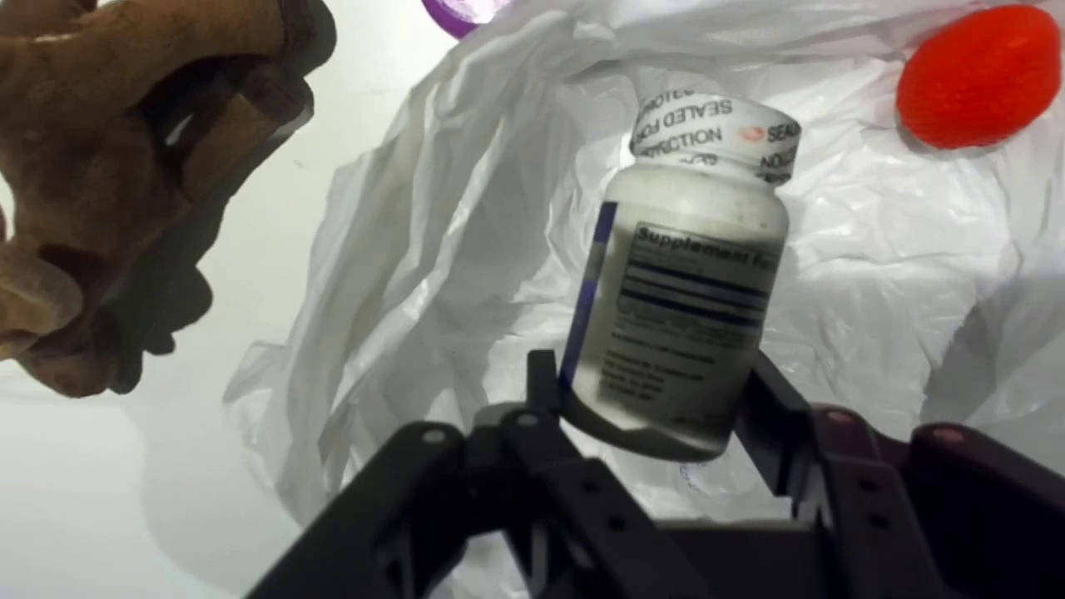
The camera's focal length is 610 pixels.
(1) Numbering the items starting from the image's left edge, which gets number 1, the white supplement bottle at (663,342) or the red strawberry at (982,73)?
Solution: The white supplement bottle.
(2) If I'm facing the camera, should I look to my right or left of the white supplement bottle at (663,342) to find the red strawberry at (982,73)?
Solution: Left.
